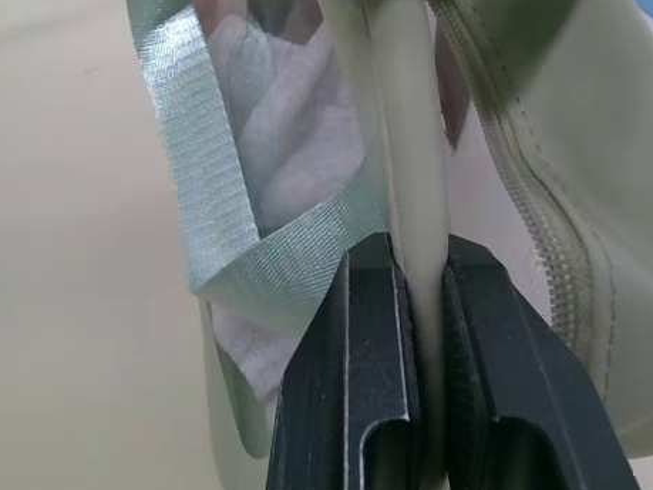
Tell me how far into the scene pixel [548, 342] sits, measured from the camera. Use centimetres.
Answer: 6.4 cm
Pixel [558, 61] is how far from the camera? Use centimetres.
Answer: 10.7 cm
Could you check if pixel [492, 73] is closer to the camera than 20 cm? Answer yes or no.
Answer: yes
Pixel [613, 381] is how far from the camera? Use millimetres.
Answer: 89 mm
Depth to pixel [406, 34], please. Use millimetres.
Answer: 82 mm
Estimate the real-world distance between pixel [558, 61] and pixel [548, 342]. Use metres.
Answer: 0.067 m
